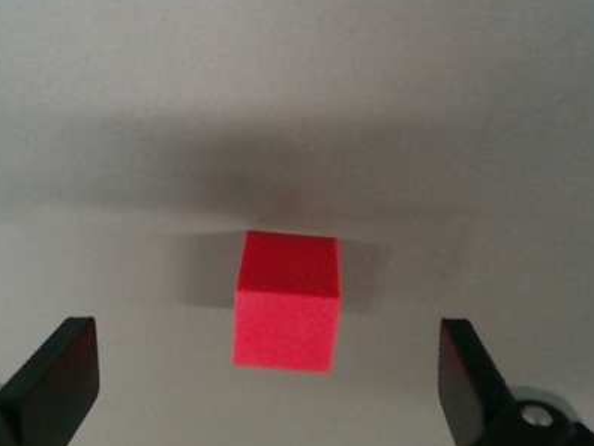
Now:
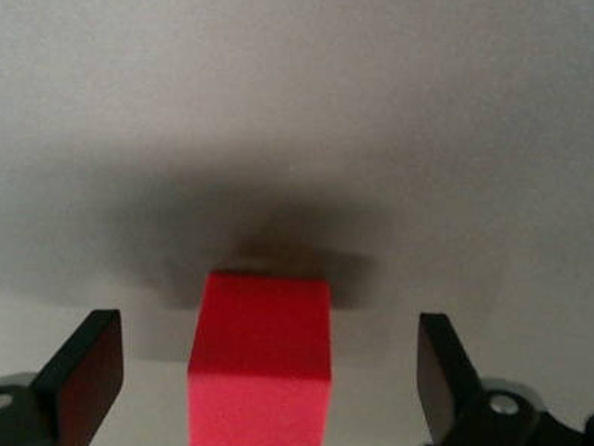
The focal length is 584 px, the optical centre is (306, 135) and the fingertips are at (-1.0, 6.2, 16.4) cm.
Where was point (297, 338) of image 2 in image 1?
[312, 272]
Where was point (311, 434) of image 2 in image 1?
[324, 345]
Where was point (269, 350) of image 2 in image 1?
[292, 278]
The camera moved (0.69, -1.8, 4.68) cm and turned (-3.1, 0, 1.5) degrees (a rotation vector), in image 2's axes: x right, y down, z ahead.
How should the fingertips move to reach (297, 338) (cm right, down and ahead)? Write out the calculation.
Same point in image 1: (312, 272)
Lens distortion: small
With the camera's turn undone = (312, 272) rotated by (3.1, 0, -1.5) degrees = (315, 239)
Parallax in y = 239 − 338 = -99 px
Pixels from centre = 239 − 135 = 104 px
Depth = (focal length × move down − pixels from centre × move ahead) ÷ parallax = (584 × (-1.8) − 104 × 4.68) ÷ (-99) = (-1051.2 − 486.72) ÷ (-99) = -1537.92 ÷ (-99) = 15.5 cm
Right of the camera = (x − centre x) × depth ÷ focal length = (297 − 306) × 15.5 ÷ 584 = -0.2 cm
Down from the camera = (y − centre y) × depth ÷ focal length = (338 − 135) × 15.5 ÷ 584 = 5.4 cm
From the fingertips = (right, down, depth) − fingertips = (-0.2, 5.4, 15.5) − (-1.0, 6.2, 16.4) = (0.8, -0.8, -0.9) cm
Between the fingers? yes
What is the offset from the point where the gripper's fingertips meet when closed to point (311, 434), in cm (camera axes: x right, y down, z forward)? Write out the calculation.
Same point in image 1: (324, 345)
Lens distortion: small
With the camera's turn undone = (324, 345) rotated by (3.1, 0, -1.5) degrees = (329, 309)
Parallax in y = 309 − 434 = -125 px
Pixels from centre = 309 − 135 = 174 px
Depth = (focal length × move down − pixels from centre × move ahead) ÷ parallax = (584 × (-1.8) − 174 × 4.68) ÷ (-125) = (-1051.2 − 814.32) ÷ (-125) = -1865.52 ÷ (-125) = 14.9 cm
Right of the camera = (x − centre x) × depth ÷ focal length = (311 − 306) × 14.9 ÷ 584 = 0.1 cm
Down from the camera = (y − centre y) × depth ÷ focal length = (434 − 135) × 14.9 ÷ 584 = 7.6 cm
From the fingertips = (right, down, depth) − fingertips = (0.1, 7.6, 14.9) − (-1.0, 6.2, 16.4) = (1.1, 1.4, -1.5) cm
Between the fingers? maybe
